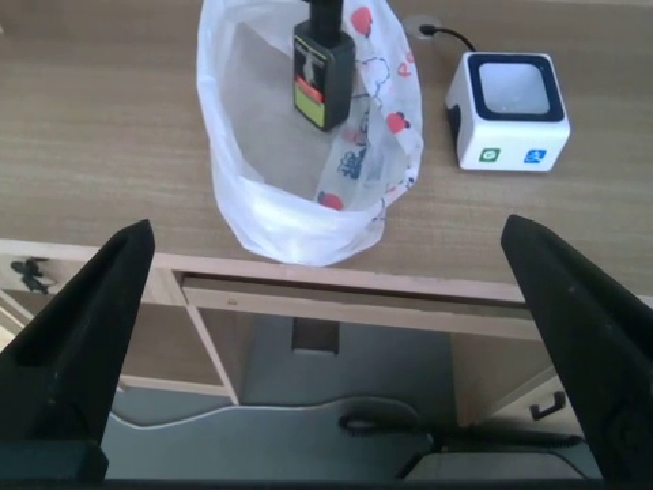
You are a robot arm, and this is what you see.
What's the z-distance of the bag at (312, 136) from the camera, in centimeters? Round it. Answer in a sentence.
In this image, the depth of the bag at (312, 136) is roughly 49 centimeters.

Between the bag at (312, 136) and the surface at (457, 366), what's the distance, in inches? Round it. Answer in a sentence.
Taking depth into account, the bag at (312, 136) and the surface at (457, 366) are 30 inches apart.

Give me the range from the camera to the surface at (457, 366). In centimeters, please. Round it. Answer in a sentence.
From where the picture was taken, the surface at (457, 366) is about 107 centimeters away.

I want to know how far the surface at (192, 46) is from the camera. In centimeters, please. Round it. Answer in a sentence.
The distance from the camera to the surface at (192, 46) is 58 centimeters.

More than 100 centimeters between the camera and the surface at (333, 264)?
no

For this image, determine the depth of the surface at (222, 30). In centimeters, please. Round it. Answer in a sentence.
Seen from the camera, the surface at (222, 30) lies at a depth of 44 centimeters.

